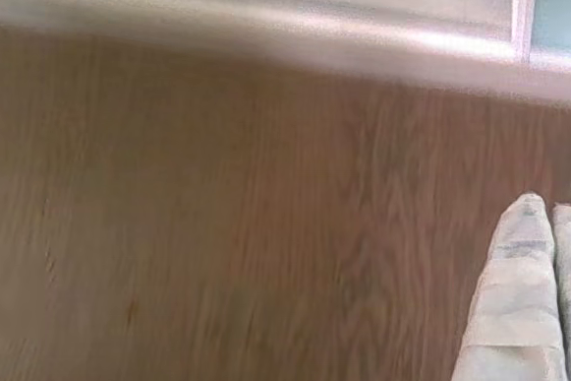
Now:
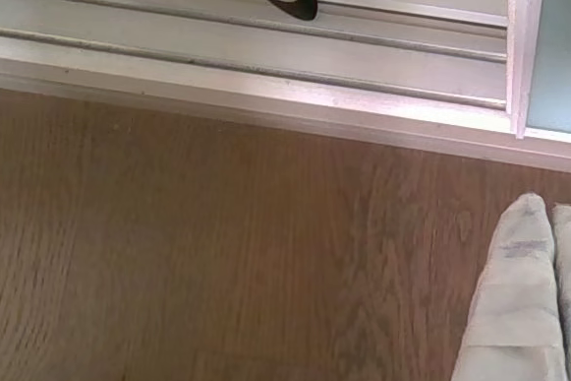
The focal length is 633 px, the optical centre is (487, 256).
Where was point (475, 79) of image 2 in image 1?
[481, 0]
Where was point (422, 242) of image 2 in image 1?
[427, 174]
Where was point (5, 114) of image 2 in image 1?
[12, 49]
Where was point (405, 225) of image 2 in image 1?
[410, 158]
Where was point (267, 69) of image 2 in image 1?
out of view
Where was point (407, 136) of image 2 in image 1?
[413, 66]
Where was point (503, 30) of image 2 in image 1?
out of view
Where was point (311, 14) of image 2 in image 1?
out of view
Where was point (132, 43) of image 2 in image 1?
out of view
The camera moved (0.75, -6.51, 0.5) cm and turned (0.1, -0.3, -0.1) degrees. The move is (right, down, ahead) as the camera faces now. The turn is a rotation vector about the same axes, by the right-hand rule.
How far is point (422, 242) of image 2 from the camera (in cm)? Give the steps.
Match in image 1: (427, 174)
Lens distortion: small
Corrected for the turn = (427, 174) rotated by (-0.1, 0.3, 0.1) degrees = (430, 175)
Parallax in y = 175 - 242 = -67 px
Pixels from centre = 175 - 256 = -81 px
Depth = (focal length * move down - pixels from centre * move ahead) / parallax = (633 * (-6.51) - (-81) * 0.5) / (-67) = (-4120.83 - (-40.5)) / (-67) = -4080.33 / (-67) = 60.9 cm
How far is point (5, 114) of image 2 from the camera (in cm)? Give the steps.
Match in image 1: (12, 49)
Lens distortion: too large to triangulate
Estimated depth: about 61.1 cm
